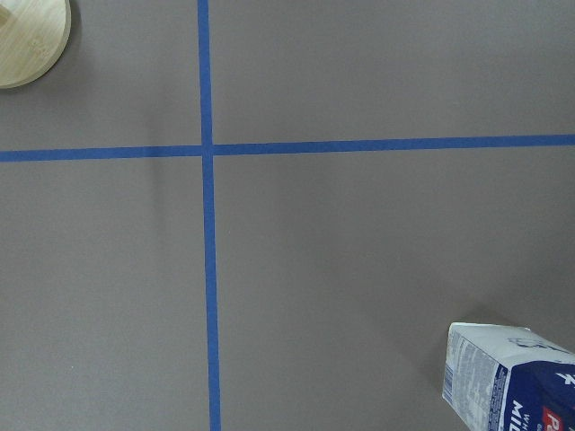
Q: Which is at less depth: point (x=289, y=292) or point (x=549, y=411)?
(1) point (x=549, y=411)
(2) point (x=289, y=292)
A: 1
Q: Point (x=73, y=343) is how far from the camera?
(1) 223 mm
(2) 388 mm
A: 2
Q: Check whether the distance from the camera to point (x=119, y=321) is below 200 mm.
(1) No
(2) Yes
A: 1
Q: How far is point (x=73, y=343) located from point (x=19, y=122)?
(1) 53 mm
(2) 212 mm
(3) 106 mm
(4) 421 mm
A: 2
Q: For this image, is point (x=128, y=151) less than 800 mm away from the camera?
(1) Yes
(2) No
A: 1
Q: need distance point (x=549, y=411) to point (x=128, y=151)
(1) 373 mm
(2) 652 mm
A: 1
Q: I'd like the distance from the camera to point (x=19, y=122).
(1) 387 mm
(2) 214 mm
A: 1
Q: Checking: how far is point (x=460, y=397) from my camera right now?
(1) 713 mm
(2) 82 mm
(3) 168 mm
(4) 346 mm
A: 4
